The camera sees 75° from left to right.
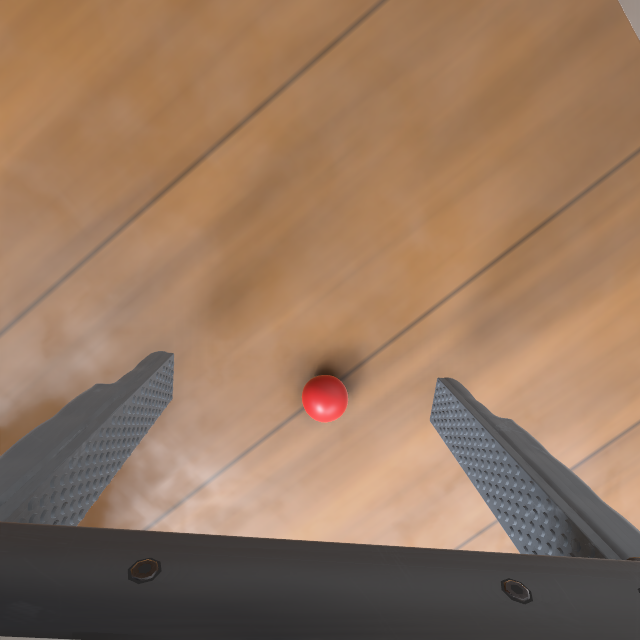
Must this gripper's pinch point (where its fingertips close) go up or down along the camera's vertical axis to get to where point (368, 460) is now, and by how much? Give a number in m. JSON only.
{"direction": "down", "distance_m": 0.052}

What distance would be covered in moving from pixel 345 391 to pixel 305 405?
0.023 m

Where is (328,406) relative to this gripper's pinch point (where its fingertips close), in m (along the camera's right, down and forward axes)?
(0.011, 0.012, 0.012)

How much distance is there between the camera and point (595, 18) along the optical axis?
207 mm

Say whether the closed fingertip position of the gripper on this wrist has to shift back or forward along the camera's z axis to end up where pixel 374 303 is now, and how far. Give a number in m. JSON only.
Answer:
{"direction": "forward", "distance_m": 0.027}

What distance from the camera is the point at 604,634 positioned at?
0.199ft

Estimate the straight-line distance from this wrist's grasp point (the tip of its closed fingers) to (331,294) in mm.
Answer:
55

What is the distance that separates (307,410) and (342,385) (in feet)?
0.076

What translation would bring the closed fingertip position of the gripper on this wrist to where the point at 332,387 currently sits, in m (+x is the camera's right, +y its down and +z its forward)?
(0.013, 0.002, 0.015)

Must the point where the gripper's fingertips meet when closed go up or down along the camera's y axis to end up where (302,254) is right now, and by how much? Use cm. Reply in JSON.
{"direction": "up", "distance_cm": 6.9}

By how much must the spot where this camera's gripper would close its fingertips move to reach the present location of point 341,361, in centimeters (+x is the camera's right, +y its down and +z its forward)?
(1.9, -1.0, 3.3)

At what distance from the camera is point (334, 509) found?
25.9 centimetres

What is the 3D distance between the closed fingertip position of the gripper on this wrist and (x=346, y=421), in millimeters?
54

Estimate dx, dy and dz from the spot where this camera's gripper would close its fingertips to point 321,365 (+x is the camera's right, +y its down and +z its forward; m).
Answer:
(0.008, -0.007, 0.033)

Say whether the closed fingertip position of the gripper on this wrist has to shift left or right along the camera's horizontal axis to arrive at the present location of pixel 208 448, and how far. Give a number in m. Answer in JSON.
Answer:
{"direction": "left", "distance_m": 0.060}

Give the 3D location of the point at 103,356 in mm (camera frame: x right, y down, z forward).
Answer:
(-121, 20, 232)

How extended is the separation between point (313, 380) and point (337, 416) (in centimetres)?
2.3

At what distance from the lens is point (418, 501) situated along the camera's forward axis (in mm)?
261

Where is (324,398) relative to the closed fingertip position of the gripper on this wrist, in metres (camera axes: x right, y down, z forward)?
(0.009, 0.008, 0.012)

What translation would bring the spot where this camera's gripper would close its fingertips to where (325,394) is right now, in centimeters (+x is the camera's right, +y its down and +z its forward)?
(1.0, 0.6, 1.2)
